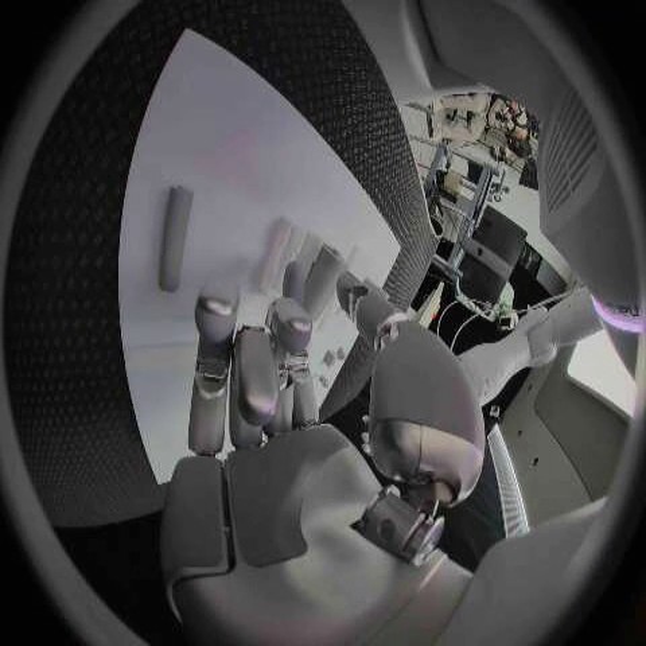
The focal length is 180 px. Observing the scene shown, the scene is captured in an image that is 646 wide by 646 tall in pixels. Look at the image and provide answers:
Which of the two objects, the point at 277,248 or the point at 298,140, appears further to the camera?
the point at 277,248

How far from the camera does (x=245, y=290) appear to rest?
0.486 ft

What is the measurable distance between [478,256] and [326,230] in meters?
1.178

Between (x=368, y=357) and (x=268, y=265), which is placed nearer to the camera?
(x=268, y=265)

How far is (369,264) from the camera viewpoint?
27.2cm

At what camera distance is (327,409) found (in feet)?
1.812

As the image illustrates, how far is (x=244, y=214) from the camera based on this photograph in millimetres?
116

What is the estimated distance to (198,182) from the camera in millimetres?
84

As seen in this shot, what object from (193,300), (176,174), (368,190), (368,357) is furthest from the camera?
(368,357)

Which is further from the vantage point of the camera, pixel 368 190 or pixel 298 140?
pixel 368 190

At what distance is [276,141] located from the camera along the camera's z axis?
102mm

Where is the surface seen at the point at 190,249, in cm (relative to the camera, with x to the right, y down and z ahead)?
(-8.8, -4.0, 10.1)

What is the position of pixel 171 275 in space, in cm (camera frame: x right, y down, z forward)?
(-8.9, -2.3, 8.6)

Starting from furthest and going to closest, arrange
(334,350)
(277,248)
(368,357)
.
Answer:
(368,357) → (334,350) → (277,248)

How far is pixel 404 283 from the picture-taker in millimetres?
466

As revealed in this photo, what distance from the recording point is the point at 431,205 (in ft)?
3.220

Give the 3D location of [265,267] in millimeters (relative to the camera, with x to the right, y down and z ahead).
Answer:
(-47, -39, 152)

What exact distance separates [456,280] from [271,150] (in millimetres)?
1209

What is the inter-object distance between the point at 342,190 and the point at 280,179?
72mm

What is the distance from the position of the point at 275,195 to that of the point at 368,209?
0.129 m

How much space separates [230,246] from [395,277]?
1.189 ft

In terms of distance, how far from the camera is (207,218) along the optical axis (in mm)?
100

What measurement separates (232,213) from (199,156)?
0.129ft
